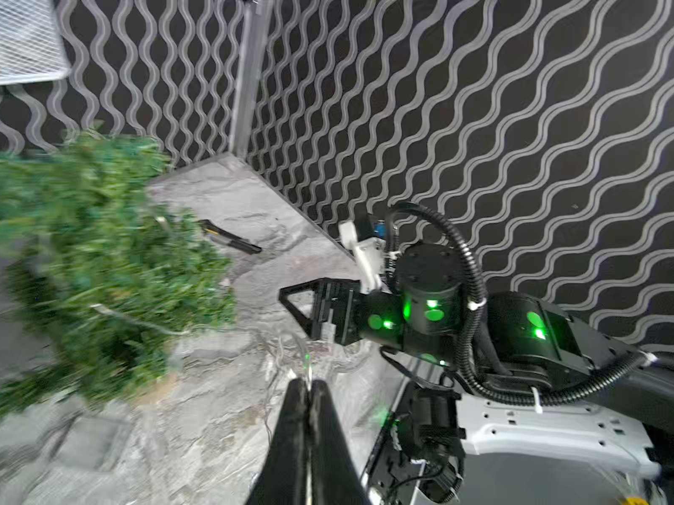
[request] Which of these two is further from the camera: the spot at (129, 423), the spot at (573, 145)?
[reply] the spot at (573, 145)
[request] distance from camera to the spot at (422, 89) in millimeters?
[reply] 531 mm
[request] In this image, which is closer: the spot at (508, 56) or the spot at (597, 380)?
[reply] the spot at (597, 380)
